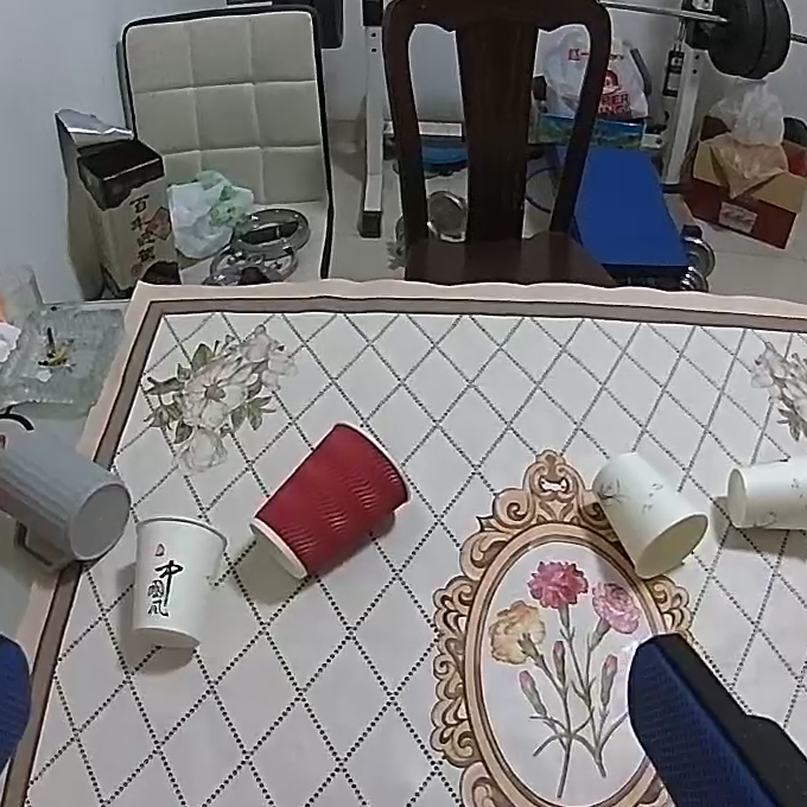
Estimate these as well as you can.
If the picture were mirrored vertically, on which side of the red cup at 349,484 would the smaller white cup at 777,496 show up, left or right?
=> right
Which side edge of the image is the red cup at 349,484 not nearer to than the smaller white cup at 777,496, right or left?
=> right
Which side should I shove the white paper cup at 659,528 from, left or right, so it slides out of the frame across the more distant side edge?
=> right
